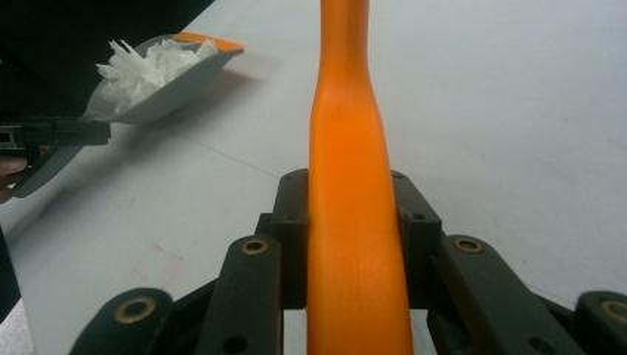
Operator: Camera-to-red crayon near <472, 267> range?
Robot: Not in this picture
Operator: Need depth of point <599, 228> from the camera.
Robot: 13.9 centimeters
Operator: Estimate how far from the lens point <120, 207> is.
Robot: 30.1 centimeters
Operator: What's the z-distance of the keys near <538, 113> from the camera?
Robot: Keys not visible
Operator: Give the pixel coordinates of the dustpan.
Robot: <158, 82>
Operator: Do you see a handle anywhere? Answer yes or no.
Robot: Yes
